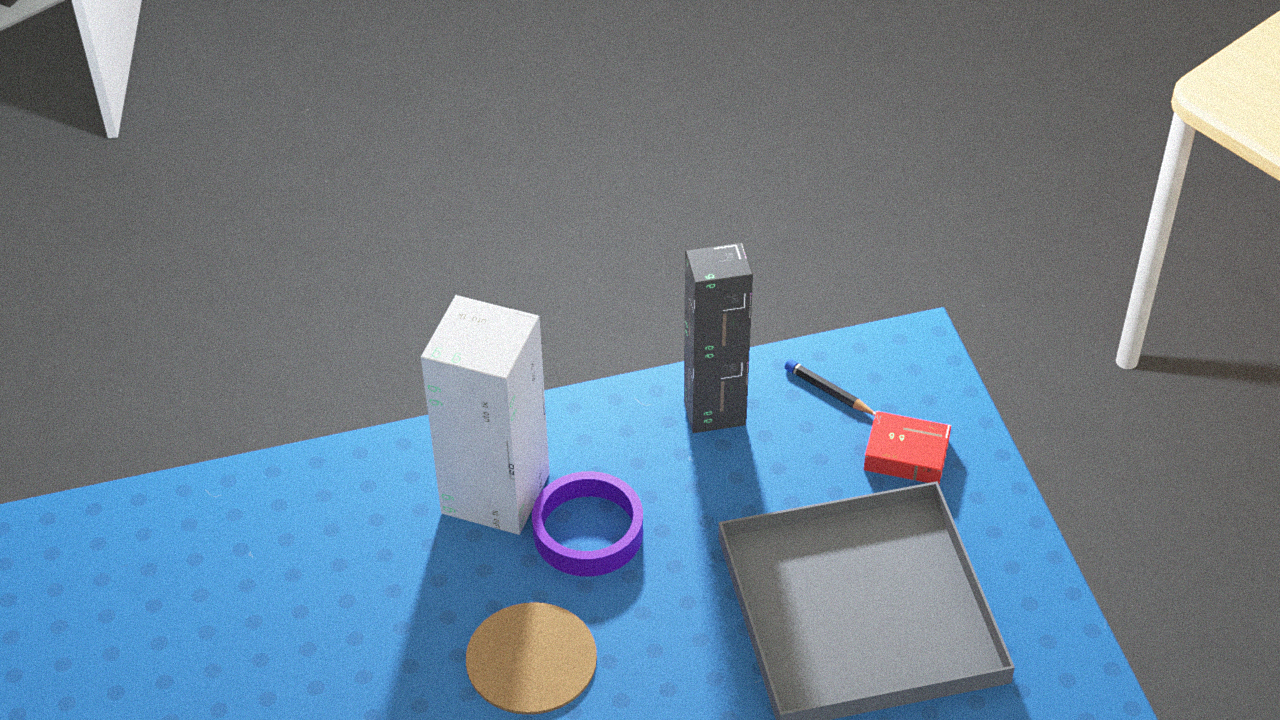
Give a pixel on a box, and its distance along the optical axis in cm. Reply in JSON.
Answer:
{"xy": [487, 413], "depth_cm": 162.5}

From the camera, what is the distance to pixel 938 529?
1.73 m

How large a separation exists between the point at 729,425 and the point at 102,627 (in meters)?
0.55

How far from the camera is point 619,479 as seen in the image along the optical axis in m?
1.74

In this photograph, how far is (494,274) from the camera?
2865 mm

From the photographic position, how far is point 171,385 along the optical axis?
2.73m

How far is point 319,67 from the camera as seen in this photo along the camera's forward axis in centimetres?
317.0

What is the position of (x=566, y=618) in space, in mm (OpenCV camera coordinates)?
(-59, 208, 1667)

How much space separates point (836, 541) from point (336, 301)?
50.24 inches

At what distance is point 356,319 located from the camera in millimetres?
2810

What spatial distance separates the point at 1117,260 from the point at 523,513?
1.40 m

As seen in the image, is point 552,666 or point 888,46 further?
point 888,46

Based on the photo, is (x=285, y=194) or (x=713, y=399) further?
(x=285, y=194)

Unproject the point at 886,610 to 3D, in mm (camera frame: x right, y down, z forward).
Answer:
(199, 202, 1671)

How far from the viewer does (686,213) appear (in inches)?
115.91

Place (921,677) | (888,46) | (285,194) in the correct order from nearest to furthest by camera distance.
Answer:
(921,677) → (285,194) → (888,46)

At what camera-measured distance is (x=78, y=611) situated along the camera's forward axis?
1681 millimetres

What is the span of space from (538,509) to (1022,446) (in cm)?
109.2
